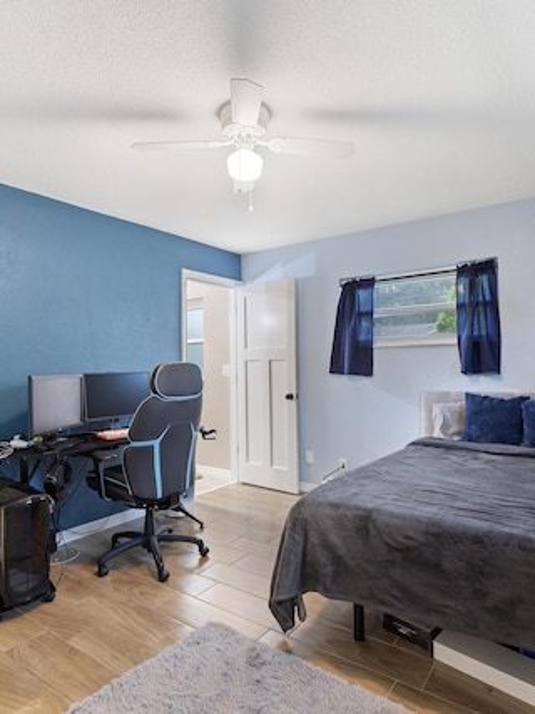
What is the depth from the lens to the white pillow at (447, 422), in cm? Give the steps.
Edges: (447, 402), (447, 439)
True span parallel to the image plane ≈ 26.9 cm
Span in pixels = 439 − 402 = 37 px
Focal length ≈ 460 px
Distance = focal length × true span / span in pixels = 460 × 26.9 / 37 = 334.4 cm
